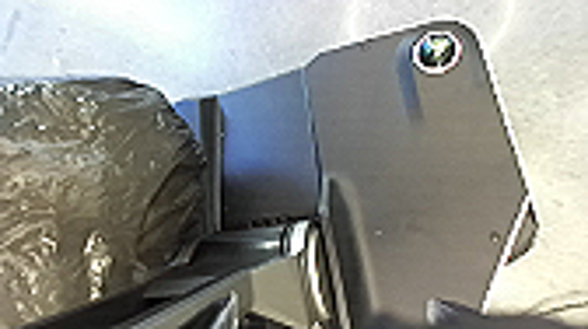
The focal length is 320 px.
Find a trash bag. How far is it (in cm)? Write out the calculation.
Location: (103, 159)
Endpoints: (103, 78), (103, 295)
Size in pixels = 295 - 78 = 217 px
Physical size ≈ 20.2 cm
Depth = focal length · physical size / size in pixels = 320 · 20.2 / 217 = 29.8 cm
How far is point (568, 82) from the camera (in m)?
0.571
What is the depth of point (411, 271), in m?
0.371
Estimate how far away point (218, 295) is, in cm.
24.2
